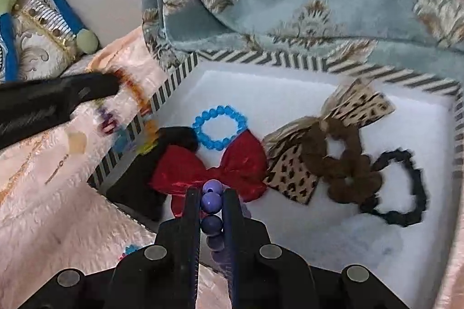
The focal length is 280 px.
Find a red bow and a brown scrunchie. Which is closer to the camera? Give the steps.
Red bow: pixel (244, 165), depth ≈ 24.8 cm
Brown scrunchie: pixel (353, 182), depth ≈ 19.5 cm
Comparison: 19.5 < 24.8
Closer to the camera: brown scrunchie
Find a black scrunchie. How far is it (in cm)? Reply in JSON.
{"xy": [403, 219], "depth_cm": 16.6}
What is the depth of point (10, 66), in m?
0.598
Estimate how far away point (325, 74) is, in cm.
28.4
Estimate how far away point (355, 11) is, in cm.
27.6
